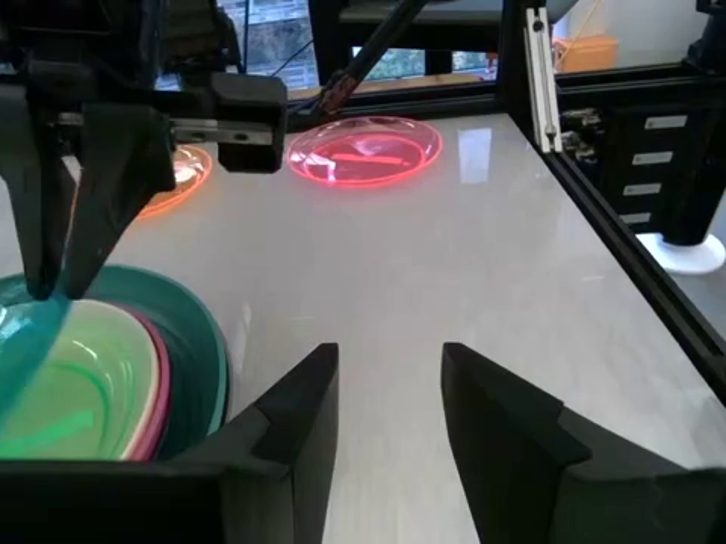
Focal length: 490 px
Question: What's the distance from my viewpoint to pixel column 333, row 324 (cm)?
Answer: ~31.3 cm.

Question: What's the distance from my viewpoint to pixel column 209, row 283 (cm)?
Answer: ~35.6 cm.

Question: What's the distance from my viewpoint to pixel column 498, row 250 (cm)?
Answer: ~36.3 cm.

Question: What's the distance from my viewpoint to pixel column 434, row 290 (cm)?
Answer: ~33.2 cm.

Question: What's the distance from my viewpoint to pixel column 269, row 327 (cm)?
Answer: ~31.5 cm.

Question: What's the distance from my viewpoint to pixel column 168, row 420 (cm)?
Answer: ~21.6 cm.

